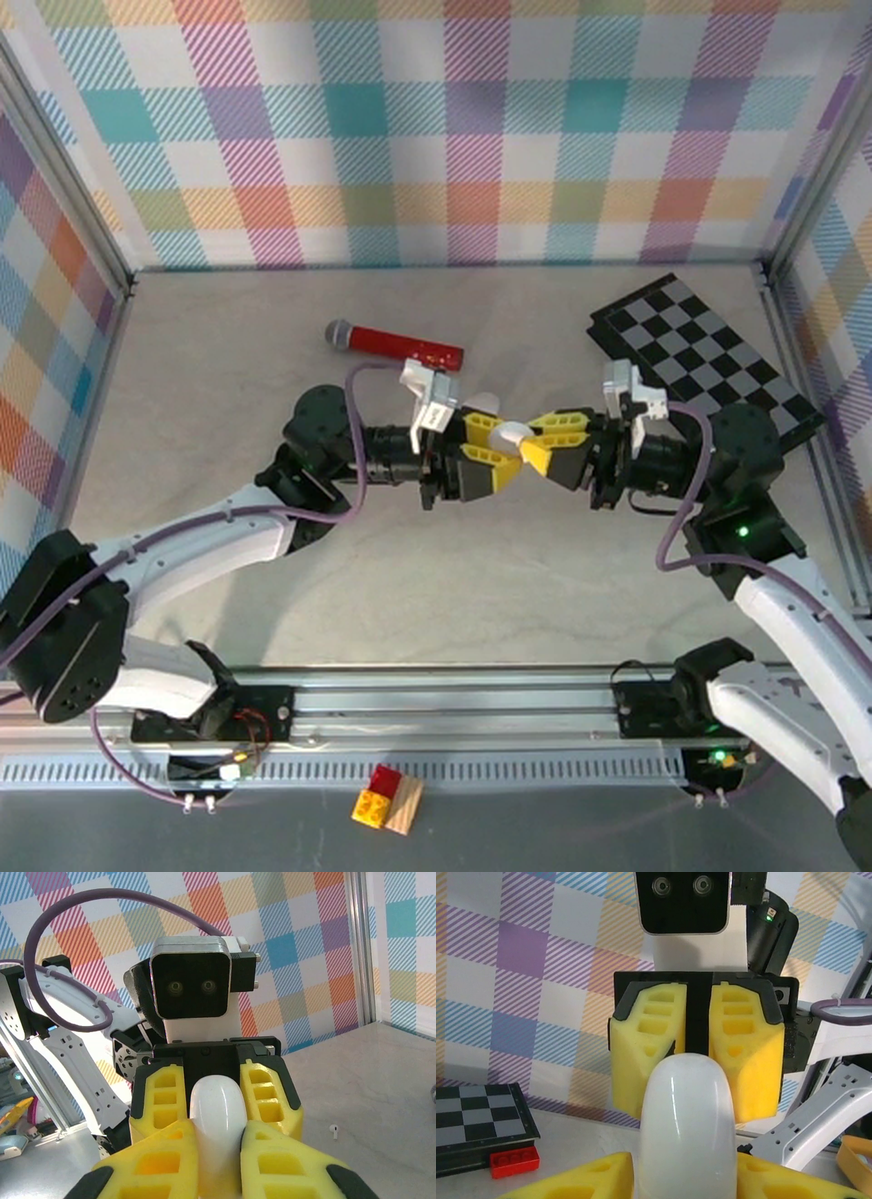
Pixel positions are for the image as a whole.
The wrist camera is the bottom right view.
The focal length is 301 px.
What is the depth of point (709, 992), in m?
0.143
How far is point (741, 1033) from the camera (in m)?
0.103
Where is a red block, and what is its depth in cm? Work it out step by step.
Location: (515, 1160)
Opposite edges: (512, 1149), (517, 1174)
Span in pixels = √((517 − 512)² + (1174 − 1149)²) = 25 px
Real span ≈ 3.8 cm
Depth = focal length × real span / span in pixels = 301 × 3.8 / 25 = 45.8 cm
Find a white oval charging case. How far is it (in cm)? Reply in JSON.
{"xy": [687, 1139], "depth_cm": 6.3}
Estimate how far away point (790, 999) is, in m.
0.159
